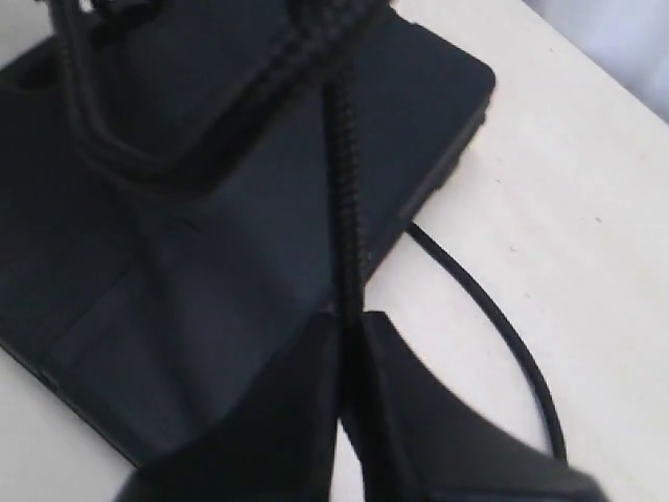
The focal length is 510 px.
lens-to-case at (210, 263) distance	226 millimetres.
farther from lens, the spot at pixel (400, 190) or the spot at pixel (440, 246)	The spot at pixel (440, 246).
the spot at pixel (55, 323) camera depth	206 millimetres.
farther target (the spot at pixel (509, 295), the spot at pixel (104, 463))	The spot at pixel (509, 295).
the spot at pixel (527, 325) camera distance	294 millimetres.
point-to-point distance the spot at pixel (527, 325)–the case at (210, 263)	182 millimetres.
the spot at pixel (466, 391) distance to camera	269 millimetres.
